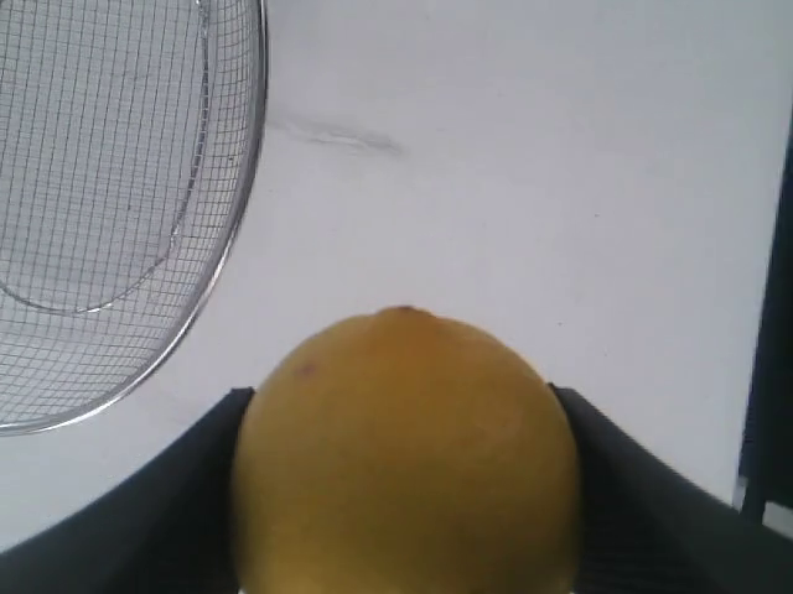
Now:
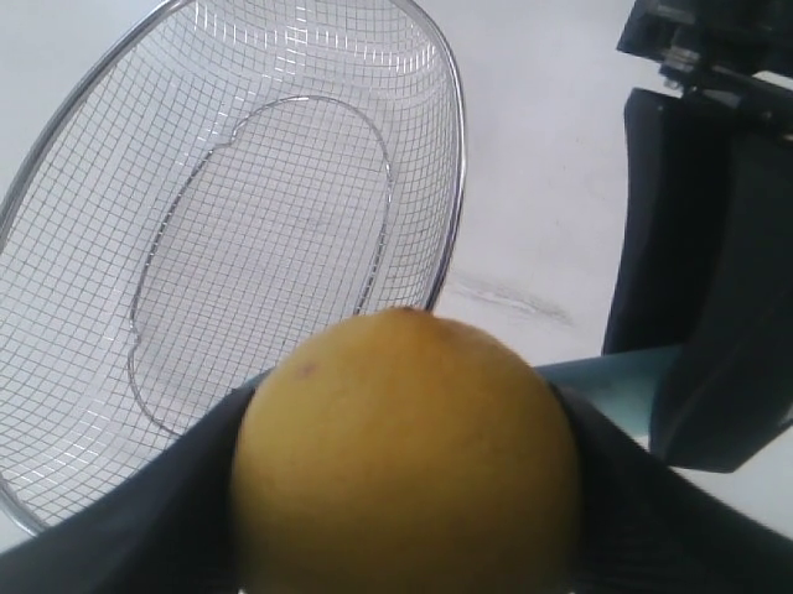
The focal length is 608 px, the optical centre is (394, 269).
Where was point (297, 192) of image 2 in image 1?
[106, 40]
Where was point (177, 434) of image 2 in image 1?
[47, 308]
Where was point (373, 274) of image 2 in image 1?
[204, 129]
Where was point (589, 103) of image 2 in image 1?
out of view
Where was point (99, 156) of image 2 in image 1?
out of view
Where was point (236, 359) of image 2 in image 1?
[84, 231]
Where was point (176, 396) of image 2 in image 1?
[35, 274]
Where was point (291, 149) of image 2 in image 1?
out of view
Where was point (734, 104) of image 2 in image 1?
moved
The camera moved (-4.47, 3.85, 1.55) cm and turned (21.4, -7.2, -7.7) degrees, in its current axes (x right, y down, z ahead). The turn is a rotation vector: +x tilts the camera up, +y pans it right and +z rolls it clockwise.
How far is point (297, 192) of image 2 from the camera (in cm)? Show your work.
Same point in image 1: (106, 40)
Lens distortion: small
Corrected for the turn = (106, 40) rotated by (-21.4, 7.2, 7.7) degrees = (226, 254)
Disparity in x = 226 - 297 = -71 px
Pixels from centre = 226 - 394 = -168 px
Depth = (focal length · move right - pixels from centre · move ahead) / disparity = (608 · (-4.47) - (-168) · 1.55) / (-71) = (-2717.76 - (-260.4)) / (-71) = -2457.36 / (-71) = 34.6 cm
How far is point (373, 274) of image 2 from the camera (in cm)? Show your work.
Same point in image 1: (204, 129)
Lens distortion: small
Corrected for the turn = (204, 129) rotated by (-21.4, 7.2, 7.7) degrees = (293, 341)
Disparity in x = 293 - 373 = -80 px
Pixels from centre = 293 - 394 = -101 px
Depth = (focal length · move right - pixels from centre · move ahead) / disparity = (608 · (-4.47) - (-101) · 1.55) / (-80) = (-2717.76 - (-156.55)) / (-80) = -2561.21 / (-80) = 32.0 cm
